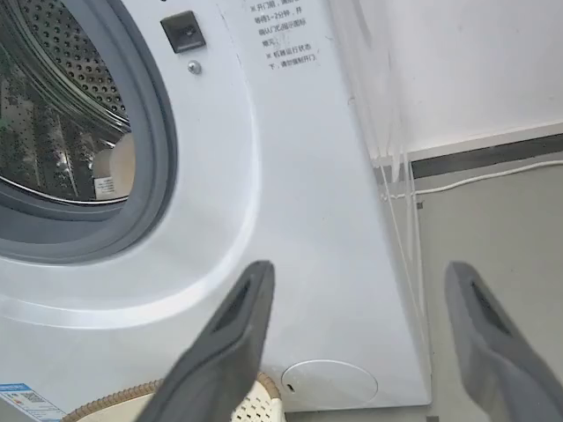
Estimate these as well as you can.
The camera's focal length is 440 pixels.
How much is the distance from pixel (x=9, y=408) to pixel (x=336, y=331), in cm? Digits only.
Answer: 70.4
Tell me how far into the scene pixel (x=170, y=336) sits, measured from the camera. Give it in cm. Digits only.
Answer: 47.5
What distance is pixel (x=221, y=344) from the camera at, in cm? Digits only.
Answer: 8.2
